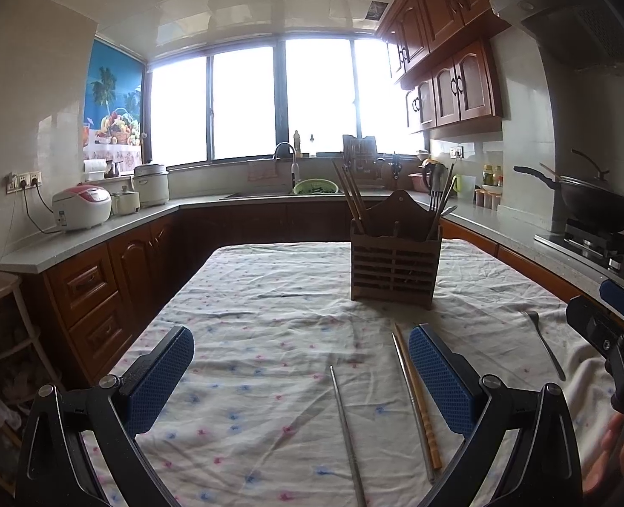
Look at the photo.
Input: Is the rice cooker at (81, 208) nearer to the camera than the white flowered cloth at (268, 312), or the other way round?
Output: The white flowered cloth, it seems.
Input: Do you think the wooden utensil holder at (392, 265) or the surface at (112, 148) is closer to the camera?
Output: Should be the wooden utensil holder at (392, 265).
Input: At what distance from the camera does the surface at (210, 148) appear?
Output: 211.7 cm.
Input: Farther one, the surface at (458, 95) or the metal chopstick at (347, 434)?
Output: Farther: the surface at (458, 95)
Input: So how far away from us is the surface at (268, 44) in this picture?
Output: The surface at (268, 44) sits about 181.1 cm away.
